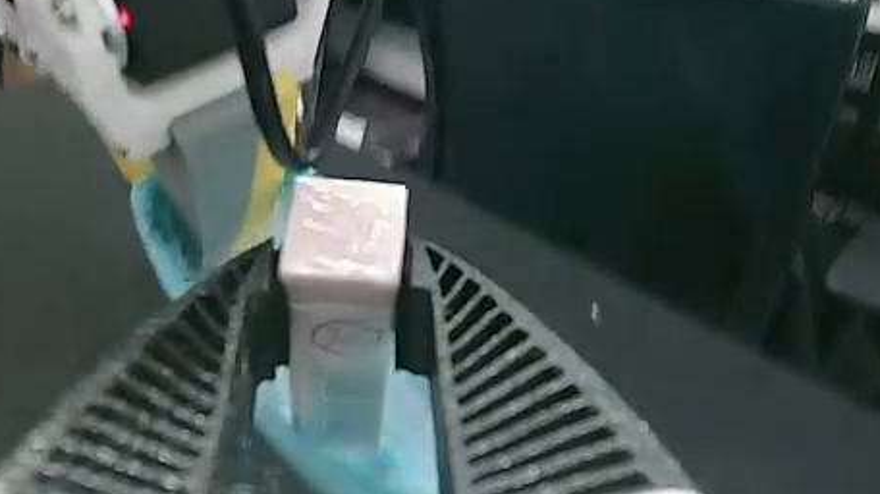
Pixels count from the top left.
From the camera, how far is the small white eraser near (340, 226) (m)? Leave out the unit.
0.126
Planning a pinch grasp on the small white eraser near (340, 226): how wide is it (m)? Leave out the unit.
0.015
